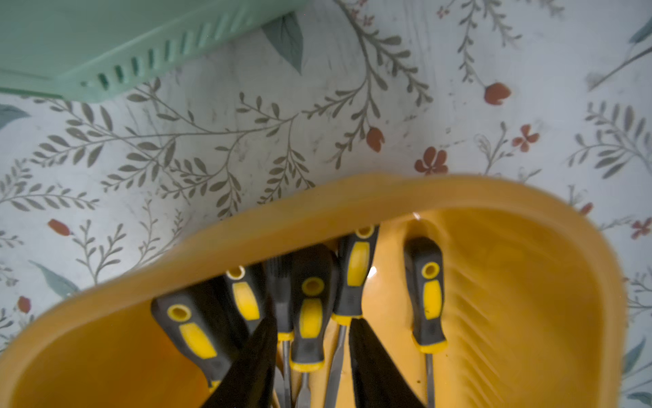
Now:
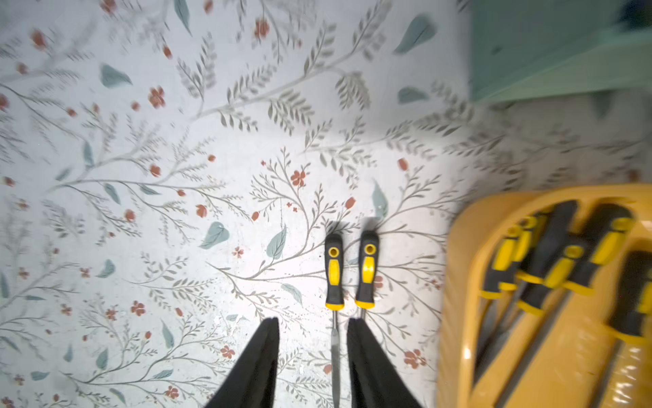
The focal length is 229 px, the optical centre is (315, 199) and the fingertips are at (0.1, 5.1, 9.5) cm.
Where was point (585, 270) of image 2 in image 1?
[345, 296]
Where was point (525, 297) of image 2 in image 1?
[296, 358]
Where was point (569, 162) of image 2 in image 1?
[284, 147]
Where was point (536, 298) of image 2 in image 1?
[305, 354]
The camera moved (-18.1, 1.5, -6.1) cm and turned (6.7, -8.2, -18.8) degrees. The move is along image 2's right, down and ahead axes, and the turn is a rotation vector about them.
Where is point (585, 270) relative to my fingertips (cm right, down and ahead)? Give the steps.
Same point in image 1: (345, 296)
Lens distortion: small
Corrected for the turn = (345, 296) rotated by (-6.7, 8.2, 18.8) degrees = (341, 342)
Disparity in x = 341 - 585 = -244 px
Pixels from centre = 341 - 315 = 26 px
Depth = (focal length * move right - pixels from centre * move ahead) / disparity = (229 * (-18.1) - 26 * (-6.1)) / (-244) = (-4144.9 - (-158.6)) / (-244) = -3986.3 / (-244) = 16.3 cm
Right of the camera: about 19.3 cm
Down from the camera: about 4.7 cm
From the fingertips = (right, down, depth) - fingertips = (19.3, 4.7, 16.3) - (0.1, 5.1, 9.5) = (19.2, -0.4, 6.8) cm
If I closed now, would that point be between the fingertips? no
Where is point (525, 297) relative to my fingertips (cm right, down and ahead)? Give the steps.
Same point in image 1: (296, 358)
Lens distortion: small
Corrected for the turn = (296, 358) rotated by (-6.7, 8.2, 18.8) degrees = (270, 387)
Disparity in x = 270 - 525 = -255 px
Pixels from centre = 270 - 315 = -45 px
Depth = (focal length * move right - pixels from centre * move ahead) / disparity = (229 * (-18.1) - (-45) * (-6.1)) / (-255) = (-4144.9 - 274.5) / (-255) = -4419.4 / (-255) = 17.3 cm
Right of the camera: about 16.0 cm
Down from the camera: about 6.9 cm
From the fingertips = (right, down, depth) - fingertips = (16.0, 6.9, 17.3) - (0.1, 5.1, 9.5) = (15.9, 1.8, 7.8) cm
If I closed now, would that point be between the fingertips? no
